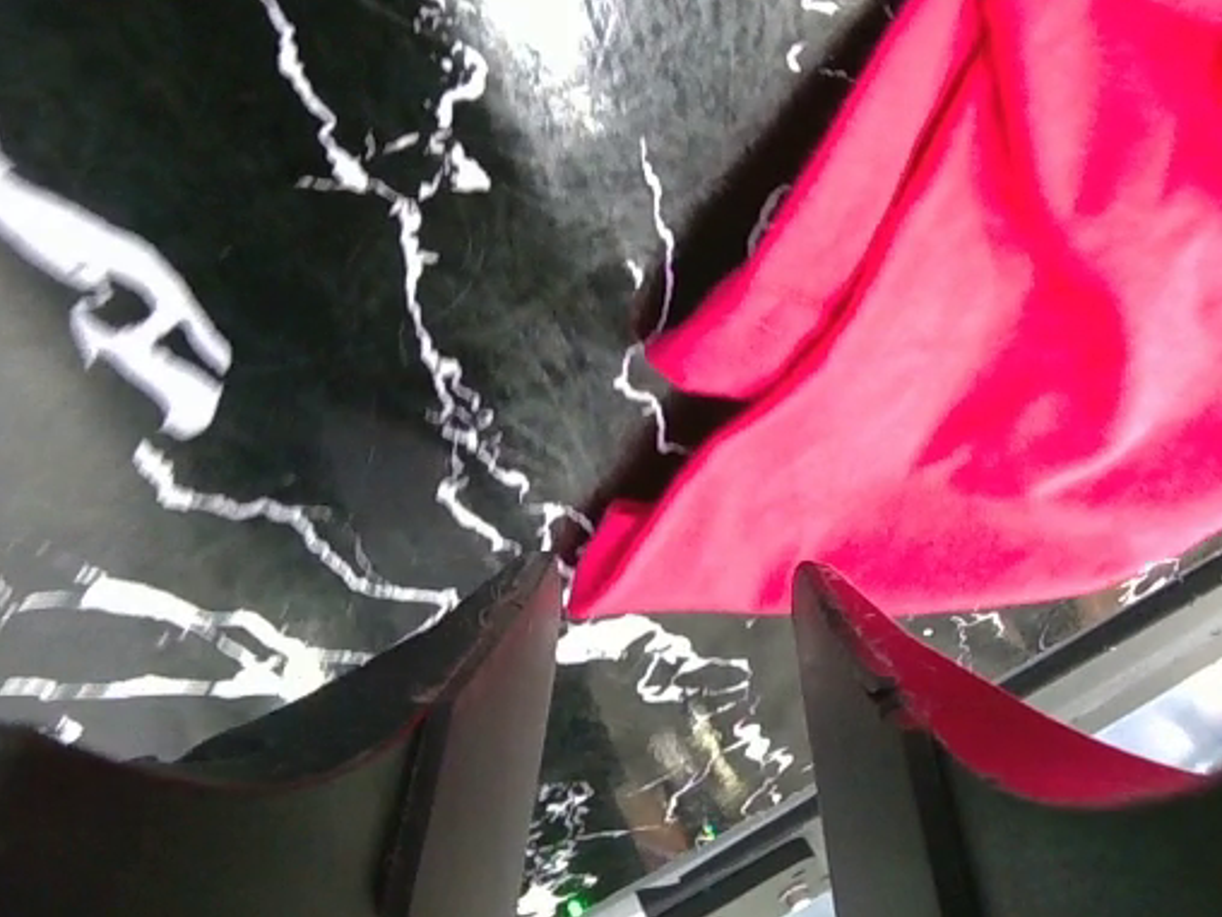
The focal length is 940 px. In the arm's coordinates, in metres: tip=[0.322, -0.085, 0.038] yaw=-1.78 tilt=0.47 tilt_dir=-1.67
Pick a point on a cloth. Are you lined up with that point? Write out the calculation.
Cloth: pixel (1102, 265)
Where the gripper would land: (609, 467)
Error right in the picture ~ 0.077 m
Error up in the picture ~ 0.035 m
Picture right, in the arm's axes = (cos(yaw), sin(yaw)) = (cos(-1.78), sin(-1.78)) = (-0.208, -0.978)
Picture up, in the arm's axes = (-sin(yaw), cos(yaw)) = (0.978, -0.208)
Move = error right * picture right + error up * picture up = 0.077 * (-0.208, -0.978) + 0.035 * (0.978, -0.208) = (0.018, -0.083) m
Goal = tip + move = (0.322, -0.085) + (0.018, -0.083) = (0.340, -0.168) m
Distance to move = sqrt(0.018**2 + (-0.083)**2) = 0.085 m
Lined up (within 0.02 m)? 0.085 >= 0.02, so no
